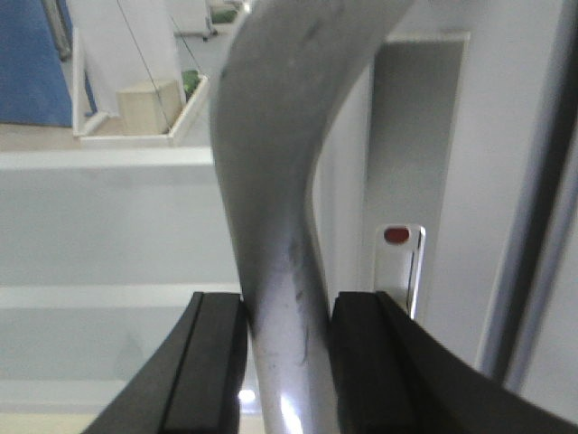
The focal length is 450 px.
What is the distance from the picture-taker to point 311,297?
0.10 metres

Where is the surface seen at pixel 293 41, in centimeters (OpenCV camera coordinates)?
(0.1, -2.3, 6.4)

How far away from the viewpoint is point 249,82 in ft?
0.22

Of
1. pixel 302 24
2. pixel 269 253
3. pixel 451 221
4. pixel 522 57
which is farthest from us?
pixel 451 221

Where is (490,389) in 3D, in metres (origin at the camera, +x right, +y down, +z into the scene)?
(0.031, 0.029, 0.068)

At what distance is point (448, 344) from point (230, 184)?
18.7cm

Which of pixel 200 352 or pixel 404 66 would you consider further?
pixel 404 66

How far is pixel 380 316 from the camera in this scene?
0.09m

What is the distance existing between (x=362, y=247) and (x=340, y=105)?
0.14 m

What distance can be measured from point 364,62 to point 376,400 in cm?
5.2

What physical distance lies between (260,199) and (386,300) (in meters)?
0.04

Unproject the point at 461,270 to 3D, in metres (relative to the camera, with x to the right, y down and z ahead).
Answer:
(0.079, 0.032, 0.203)

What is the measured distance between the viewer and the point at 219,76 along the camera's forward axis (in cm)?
6.9

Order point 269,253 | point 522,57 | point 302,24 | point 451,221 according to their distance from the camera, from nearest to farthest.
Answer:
point 302,24
point 269,253
point 522,57
point 451,221

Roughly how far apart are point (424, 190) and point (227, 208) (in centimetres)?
12.1

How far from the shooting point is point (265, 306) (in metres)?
0.10

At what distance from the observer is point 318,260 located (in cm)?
9.6

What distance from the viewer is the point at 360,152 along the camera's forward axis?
0.598 ft

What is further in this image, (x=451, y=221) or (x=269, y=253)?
(x=451, y=221)

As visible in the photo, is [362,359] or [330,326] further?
[330,326]

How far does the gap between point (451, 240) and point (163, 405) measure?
0.515 feet

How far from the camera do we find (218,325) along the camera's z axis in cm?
8.9

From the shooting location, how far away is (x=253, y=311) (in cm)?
10.1
